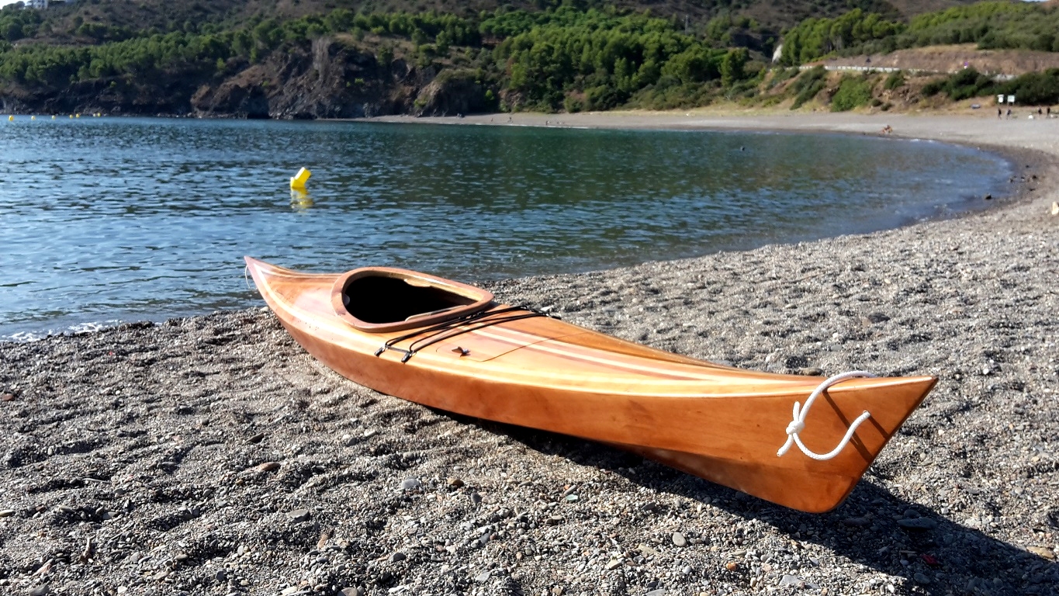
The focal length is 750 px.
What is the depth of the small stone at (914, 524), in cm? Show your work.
Opposite edges: (898, 524), (936, 523)
Real size ≈ 19.5 cm
Apparent size = √((936 - 898)² + (524 - 523)²) = 38 px
Depth = focal length · real size / apparent size = 750 · 19.5 / 38 = 384.9 cm
